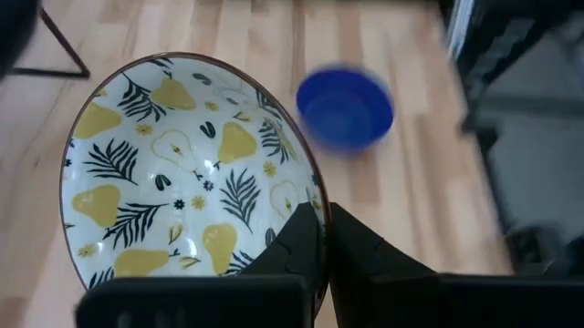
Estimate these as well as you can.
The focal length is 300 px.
1. how far between pixel (87, 158) and pixel (152, 246)
Report lengths in centimetres. Digits only.
5.4
2. Range to pixel (387, 209), in centimetres? Digits only.
35.9
3. How far away does pixel (152, 246) sit from the point where this was shot, in centimetres? Digits only.
15.2
4. which one is more distant pixel (321, 138) or pixel (87, 158)
pixel (321, 138)
5. Depth to pixel (24, 151), please. Report lengths in centimetres. Digits only.
34.8
